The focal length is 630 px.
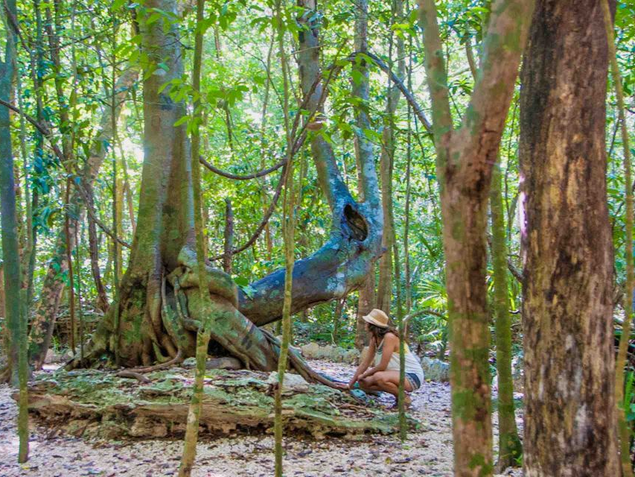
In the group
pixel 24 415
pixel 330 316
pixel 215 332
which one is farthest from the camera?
pixel 330 316

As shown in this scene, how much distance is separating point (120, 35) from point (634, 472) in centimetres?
760

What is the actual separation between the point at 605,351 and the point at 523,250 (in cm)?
49

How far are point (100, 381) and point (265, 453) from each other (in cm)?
160

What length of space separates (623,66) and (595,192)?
3.81 meters

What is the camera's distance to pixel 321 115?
13.8ft

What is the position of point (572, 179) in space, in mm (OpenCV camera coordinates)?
(992, -228, 2455)

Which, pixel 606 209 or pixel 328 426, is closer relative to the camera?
pixel 606 209

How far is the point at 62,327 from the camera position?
30.7 ft

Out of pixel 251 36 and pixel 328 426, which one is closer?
pixel 328 426

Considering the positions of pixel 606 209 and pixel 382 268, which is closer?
pixel 606 209

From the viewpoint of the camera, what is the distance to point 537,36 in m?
2.58

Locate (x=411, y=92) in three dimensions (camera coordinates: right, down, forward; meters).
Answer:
(0.70, -1.09, 4.71)

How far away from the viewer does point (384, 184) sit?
872 centimetres

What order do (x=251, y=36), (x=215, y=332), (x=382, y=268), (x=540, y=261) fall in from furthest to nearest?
(x=251, y=36)
(x=382, y=268)
(x=215, y=332)
(x=540, y=261)

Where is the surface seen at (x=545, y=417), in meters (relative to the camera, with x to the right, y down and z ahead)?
(0.88, 0.69, 2.42)

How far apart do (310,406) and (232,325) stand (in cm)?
124

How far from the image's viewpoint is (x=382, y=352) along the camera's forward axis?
5.38 m

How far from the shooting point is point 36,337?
22.6ft

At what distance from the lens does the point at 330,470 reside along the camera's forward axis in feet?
12.9

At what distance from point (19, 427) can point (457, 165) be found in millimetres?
3532

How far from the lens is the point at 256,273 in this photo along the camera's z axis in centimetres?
985

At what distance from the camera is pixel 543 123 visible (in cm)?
252
